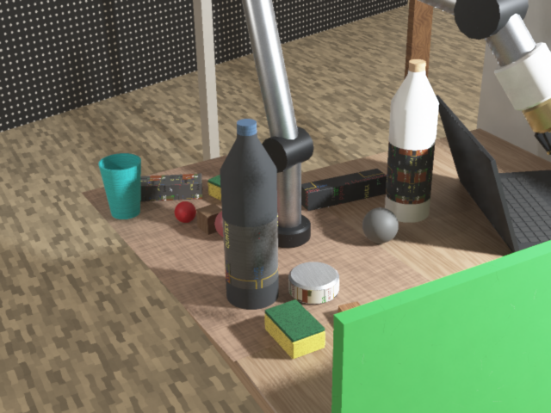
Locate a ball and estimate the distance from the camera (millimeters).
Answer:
[380, 225], 1423 millimeters

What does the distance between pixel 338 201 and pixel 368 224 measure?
176 mm

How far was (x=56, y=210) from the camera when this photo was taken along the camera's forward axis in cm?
331.7

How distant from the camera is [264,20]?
131.2cm

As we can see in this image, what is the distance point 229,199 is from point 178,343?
139.4cm

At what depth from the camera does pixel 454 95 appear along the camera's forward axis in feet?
14.705

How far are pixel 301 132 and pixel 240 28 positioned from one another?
3879mm

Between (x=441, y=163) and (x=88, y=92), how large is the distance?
3.057 m

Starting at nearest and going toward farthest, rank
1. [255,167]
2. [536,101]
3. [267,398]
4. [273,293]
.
[536,101]
[267,398]
[255,167]
[273,293]

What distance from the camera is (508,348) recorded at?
37.91 inches

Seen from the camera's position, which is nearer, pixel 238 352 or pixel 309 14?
pixel 238 352

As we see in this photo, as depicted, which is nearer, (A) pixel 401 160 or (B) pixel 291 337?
(B) pixel 291 337

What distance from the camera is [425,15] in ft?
9.005

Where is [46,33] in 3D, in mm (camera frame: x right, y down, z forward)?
(-1205, -907, 4115)

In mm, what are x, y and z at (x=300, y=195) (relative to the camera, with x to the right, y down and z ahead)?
(45, -20, 1435)

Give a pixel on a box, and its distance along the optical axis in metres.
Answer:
(343, 189), 1.592 metres

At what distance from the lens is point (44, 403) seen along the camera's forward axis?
2259 mm

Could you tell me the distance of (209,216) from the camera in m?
1.487

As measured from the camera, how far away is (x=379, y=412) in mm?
892
